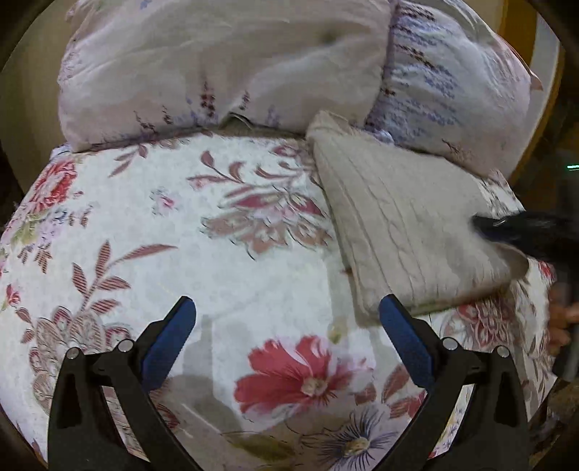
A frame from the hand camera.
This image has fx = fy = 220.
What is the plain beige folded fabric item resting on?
It is resting on a floral-patterned sheet.
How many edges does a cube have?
Twelve edges
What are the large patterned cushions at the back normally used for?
Resting the head
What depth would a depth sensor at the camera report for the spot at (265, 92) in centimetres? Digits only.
23.5
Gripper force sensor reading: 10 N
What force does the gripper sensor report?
The gripper sensor reports a force of 10 N.
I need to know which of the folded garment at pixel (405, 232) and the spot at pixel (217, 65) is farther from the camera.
spot at pixel (217, 65)
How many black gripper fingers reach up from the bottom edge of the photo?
Two
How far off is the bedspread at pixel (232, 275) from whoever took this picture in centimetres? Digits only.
14.8
